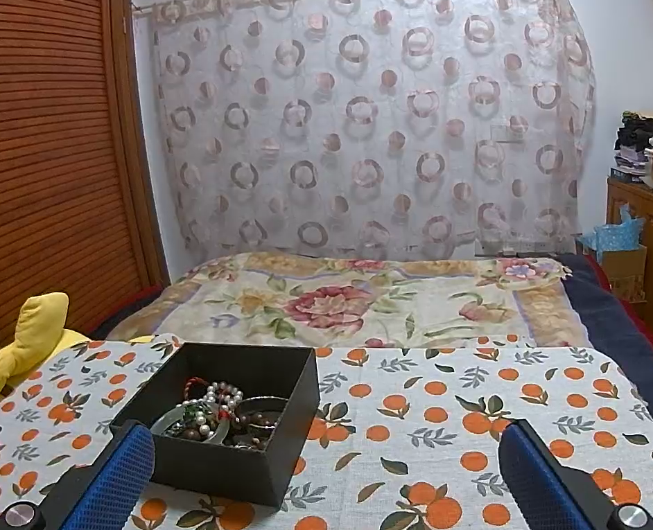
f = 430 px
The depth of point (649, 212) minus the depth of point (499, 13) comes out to -26 cm.
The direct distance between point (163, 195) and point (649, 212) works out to 248 cm.
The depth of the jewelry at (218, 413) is 31 cm.
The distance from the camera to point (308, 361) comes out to 33 cm.
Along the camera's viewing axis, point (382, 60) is 194 cm out.
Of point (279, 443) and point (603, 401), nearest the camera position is point (279, 443).
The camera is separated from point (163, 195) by 230 cm.
